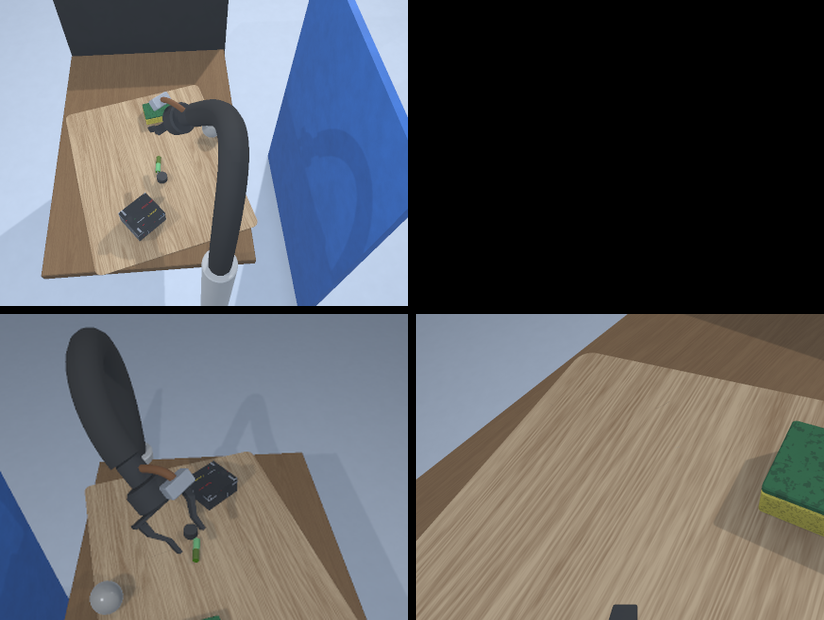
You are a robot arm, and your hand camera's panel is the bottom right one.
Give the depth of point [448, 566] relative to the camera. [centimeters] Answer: Its depth is about 27.3 cm.
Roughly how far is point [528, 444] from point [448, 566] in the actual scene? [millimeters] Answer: Straight line: 119 mm.
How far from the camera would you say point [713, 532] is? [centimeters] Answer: 23.5 cm.
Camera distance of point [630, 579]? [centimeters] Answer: I'd say 23.2 cm.
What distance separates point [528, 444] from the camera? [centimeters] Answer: Looks like 32.7 cm.
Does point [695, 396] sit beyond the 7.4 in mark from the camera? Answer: Yes.
